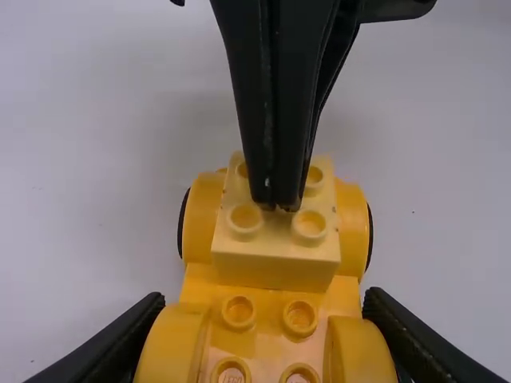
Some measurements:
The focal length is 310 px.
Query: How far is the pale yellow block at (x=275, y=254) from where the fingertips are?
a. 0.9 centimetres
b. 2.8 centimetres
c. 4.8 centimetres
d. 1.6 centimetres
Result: b
